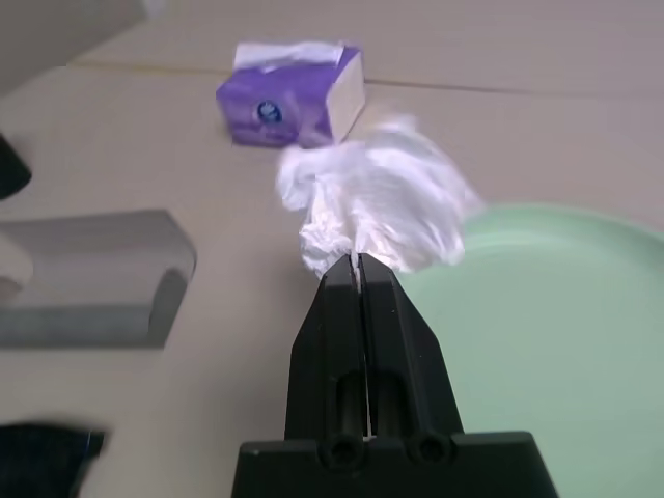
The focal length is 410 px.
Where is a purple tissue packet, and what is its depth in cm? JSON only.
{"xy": [303, 104], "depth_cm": 36.0}
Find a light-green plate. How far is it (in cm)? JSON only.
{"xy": [547, 319], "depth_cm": 22.9}
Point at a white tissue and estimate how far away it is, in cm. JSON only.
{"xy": [264, 56], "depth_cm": 39.0}
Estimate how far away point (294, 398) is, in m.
0.082
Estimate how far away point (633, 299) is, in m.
0.224
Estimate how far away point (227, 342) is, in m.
0.264
